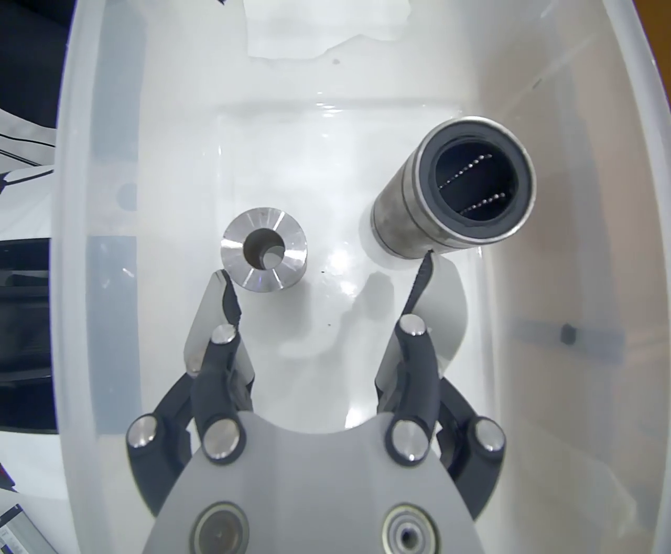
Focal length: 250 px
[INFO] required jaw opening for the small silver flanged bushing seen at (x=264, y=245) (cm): 3.7
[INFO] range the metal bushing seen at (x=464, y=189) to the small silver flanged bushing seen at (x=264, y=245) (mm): 96
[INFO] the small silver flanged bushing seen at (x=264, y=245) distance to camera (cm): 11.9
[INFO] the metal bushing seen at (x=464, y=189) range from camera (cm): 11.3
